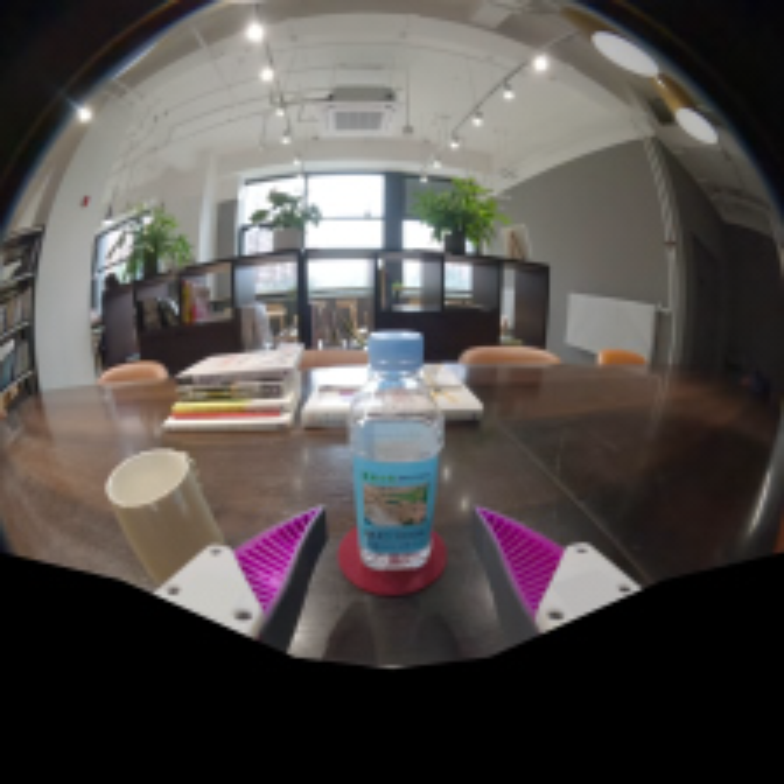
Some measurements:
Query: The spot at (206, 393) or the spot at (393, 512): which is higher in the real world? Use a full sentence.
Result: Of the spot at (206, 393) and the spot at (393, 512), the spot at (393, 512) is higher.
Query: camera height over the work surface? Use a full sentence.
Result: The camera is 201 mm above the work surface.
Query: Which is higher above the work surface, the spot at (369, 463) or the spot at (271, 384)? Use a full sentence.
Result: The one that's higher is the spot at (369, 463).
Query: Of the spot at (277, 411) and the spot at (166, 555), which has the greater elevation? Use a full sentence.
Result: Of the spot at (277, 411) and the spot at (166, 555), the spot at (166, 555) is higher.
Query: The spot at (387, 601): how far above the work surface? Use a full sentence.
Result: Measured up from the work surface, the spot at (387, 601) is at 0 mm.
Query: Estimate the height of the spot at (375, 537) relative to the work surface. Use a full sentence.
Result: Measured up from the work surface, the spot at (375, 537) is at 46 mm.
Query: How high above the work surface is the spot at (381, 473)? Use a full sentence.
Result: The spot at (381, 473) is 101 mm above the work surface.
